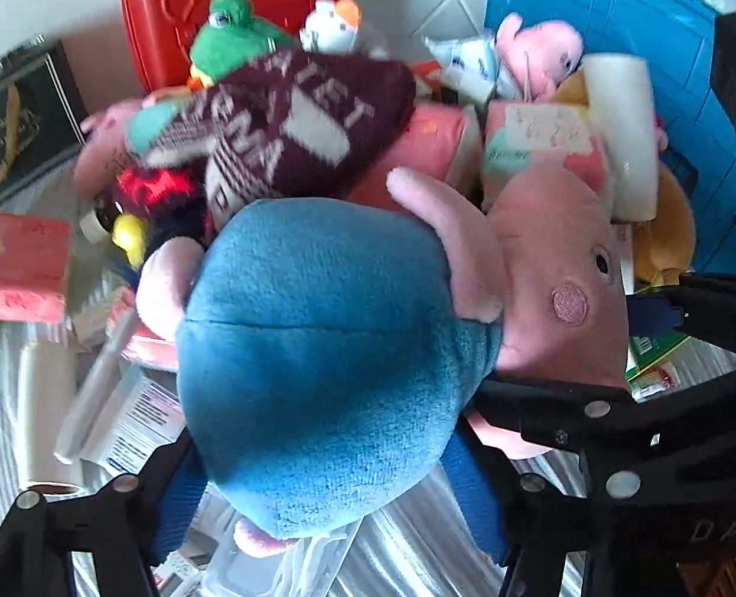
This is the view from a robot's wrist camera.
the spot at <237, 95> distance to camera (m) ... 0.151
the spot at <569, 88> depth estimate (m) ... 0.198
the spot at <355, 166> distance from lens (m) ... 0.150
